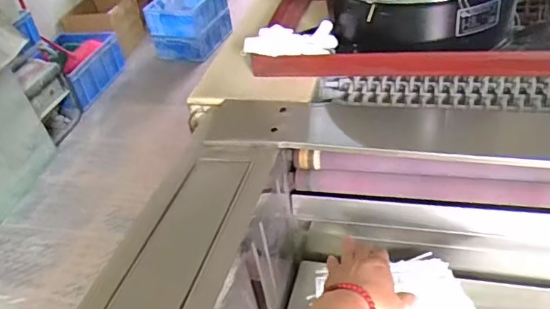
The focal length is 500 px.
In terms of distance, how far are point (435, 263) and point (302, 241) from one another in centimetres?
21.4

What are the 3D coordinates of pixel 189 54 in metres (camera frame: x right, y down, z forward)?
(-0.497, -0.579, 2.876)

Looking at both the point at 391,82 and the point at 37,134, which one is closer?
the point at 391,82

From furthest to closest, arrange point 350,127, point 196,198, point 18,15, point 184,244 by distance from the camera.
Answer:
point 18,15, point 350,127, point 196,198, point 184,244

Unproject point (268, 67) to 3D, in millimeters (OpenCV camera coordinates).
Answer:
(-11, -139, 799)

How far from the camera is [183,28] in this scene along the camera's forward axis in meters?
2.806

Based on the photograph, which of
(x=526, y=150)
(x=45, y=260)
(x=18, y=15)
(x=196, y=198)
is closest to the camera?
(x=196, y=198)

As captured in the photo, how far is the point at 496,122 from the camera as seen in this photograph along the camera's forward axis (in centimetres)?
77.8

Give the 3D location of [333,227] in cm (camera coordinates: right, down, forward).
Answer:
(10.4, 13.0, 88.2)

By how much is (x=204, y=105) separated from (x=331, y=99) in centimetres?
21.9

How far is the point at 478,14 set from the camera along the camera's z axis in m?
0.727

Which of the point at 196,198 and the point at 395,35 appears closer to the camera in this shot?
the point at 196,198

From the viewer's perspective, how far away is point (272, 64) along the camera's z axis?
79.4cm

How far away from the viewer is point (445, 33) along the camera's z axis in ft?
2.623

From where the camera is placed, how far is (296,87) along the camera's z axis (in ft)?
2.565

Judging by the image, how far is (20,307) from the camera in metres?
1.849

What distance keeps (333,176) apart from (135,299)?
32.5 centimetres

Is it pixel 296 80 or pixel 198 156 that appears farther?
pixel 296 80

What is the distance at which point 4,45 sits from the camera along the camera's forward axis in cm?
203.4

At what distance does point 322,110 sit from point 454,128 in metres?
0.217

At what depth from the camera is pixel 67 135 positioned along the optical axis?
2.640 m

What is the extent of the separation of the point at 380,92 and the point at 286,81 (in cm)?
18.0
